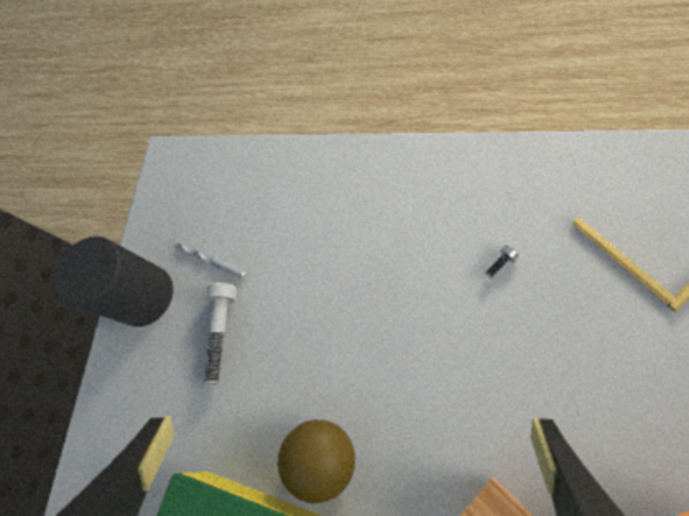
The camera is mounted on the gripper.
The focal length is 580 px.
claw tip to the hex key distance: 9.5 in
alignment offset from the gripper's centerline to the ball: 1.0 in left, 4.6 in down
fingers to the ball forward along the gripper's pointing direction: 4.2 in
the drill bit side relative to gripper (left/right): left
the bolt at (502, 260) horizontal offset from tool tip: 3.2 in right
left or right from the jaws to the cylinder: left
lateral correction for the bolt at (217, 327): 3.8 in left
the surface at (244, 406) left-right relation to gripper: left
